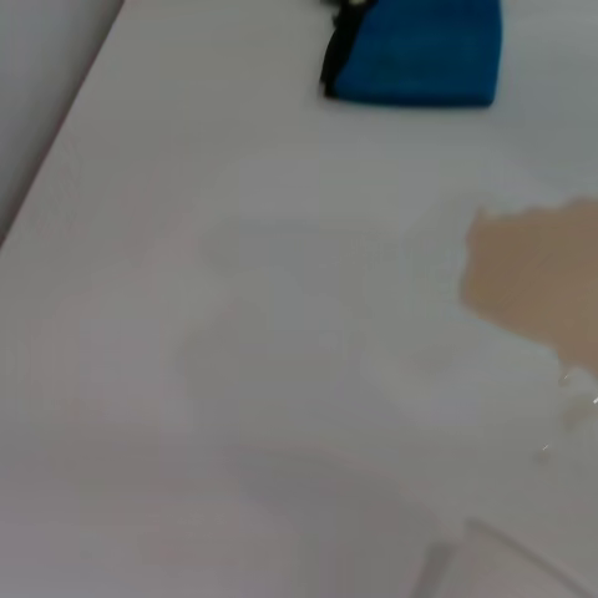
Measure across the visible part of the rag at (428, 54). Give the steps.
Real size ≈ 11.8 cm
Endpoints: (325, 54), (500, 54)
Size in the image = 500 − 325 = 175 px
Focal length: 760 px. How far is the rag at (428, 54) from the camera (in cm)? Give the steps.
Distance = focal length × real size ÷ size in the image = 760 × 11.8 ÷ 175 = 51.2 cm
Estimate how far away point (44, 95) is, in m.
0.515
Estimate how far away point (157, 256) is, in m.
0.441
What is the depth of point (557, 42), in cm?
52.2
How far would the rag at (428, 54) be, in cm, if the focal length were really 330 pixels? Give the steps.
Distance = focal length × real size ÷ size in the image = 330 × 11.8 ÷ 175 = 22.3 cm
